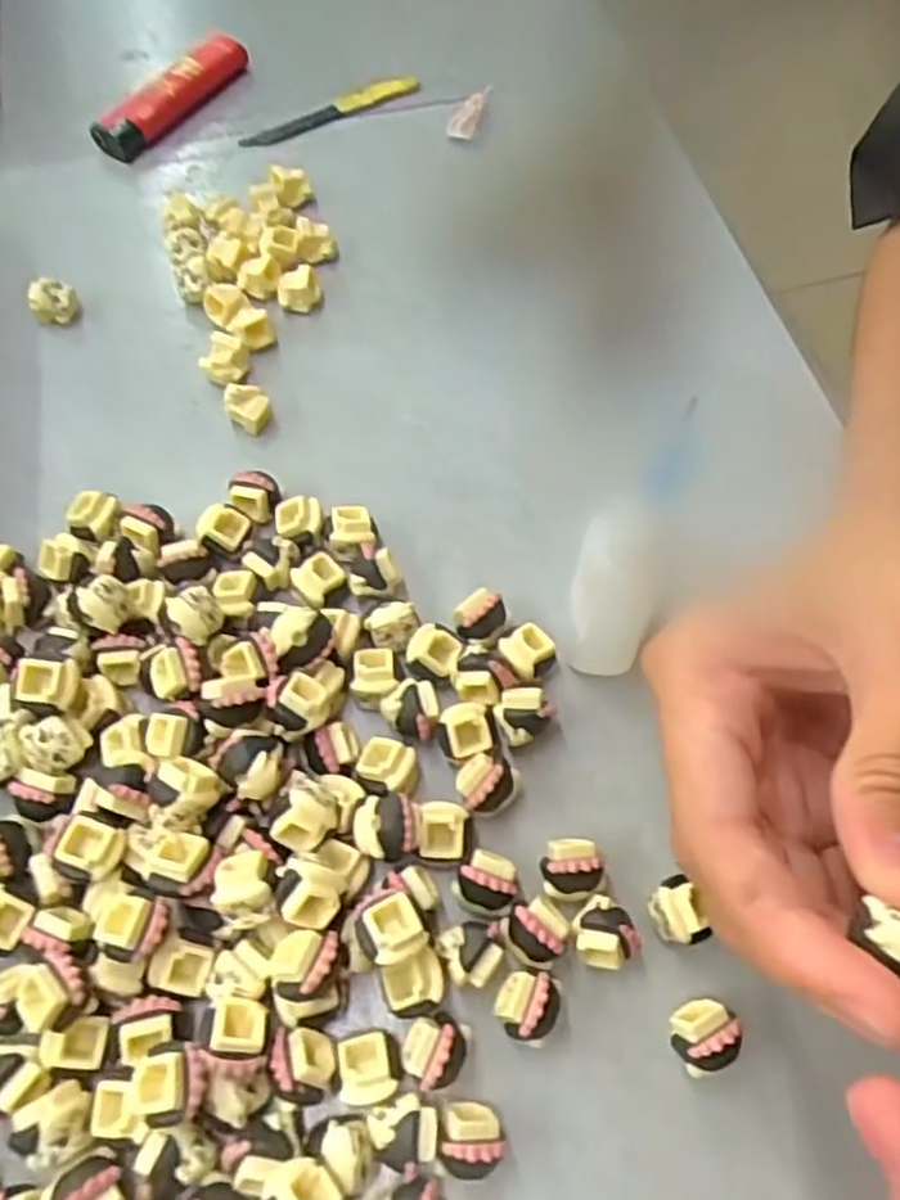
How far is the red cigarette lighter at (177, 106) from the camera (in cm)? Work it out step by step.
Endpoints: (102, 151), (242, 45)
Physical span ≈ 7.5 cm
Span in pixels = √((242 - 102)² + (151 - 45)²) = 176 px
Focal length ≈ 860 px
Depth = focal length × physical span / span in pixels = 860 × 7.5 / 176 = 36.6 cm
